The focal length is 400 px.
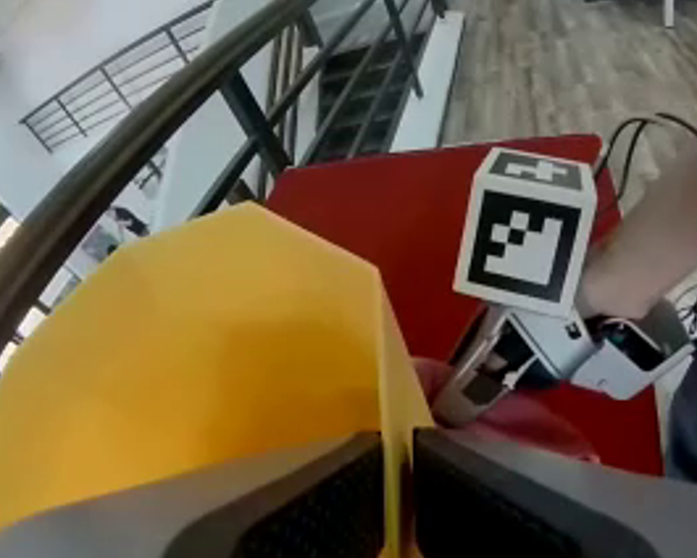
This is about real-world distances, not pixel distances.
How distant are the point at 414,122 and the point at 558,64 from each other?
1118 mm

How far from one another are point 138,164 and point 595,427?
74.4cm

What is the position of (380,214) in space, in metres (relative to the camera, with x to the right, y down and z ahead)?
(0.048, -0.099, 0.603)

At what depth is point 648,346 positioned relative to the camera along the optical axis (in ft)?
0.67

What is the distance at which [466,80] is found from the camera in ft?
7.94

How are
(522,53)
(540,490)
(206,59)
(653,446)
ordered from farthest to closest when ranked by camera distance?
1. (522,53)
2. (206,59)
3. (653,446)
4. (540,490)

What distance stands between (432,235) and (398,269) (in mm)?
70

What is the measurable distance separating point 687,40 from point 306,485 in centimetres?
325.8

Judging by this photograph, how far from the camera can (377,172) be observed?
0.67m

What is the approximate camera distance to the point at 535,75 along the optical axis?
2.17 meters

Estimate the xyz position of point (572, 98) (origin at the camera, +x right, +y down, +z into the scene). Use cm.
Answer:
(126.0, -101.7, 190.0)

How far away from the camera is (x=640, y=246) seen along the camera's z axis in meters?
0.19

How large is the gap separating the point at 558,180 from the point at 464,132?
2106 millimetres

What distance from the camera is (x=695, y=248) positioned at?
17.2 cm

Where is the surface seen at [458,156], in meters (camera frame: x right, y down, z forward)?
(0.180, -0.200, 0.613)

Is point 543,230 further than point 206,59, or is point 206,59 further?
point 206,59

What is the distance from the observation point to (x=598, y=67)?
1.98 meters

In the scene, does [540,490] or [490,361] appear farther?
[490,361]

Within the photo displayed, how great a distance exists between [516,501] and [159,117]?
0.78 metres

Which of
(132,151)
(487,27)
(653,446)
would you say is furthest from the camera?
(487,27)

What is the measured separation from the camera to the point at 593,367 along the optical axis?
216 millimetres

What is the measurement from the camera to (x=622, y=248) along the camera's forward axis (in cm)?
19.7

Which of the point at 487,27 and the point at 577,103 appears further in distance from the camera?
the point at 487,27
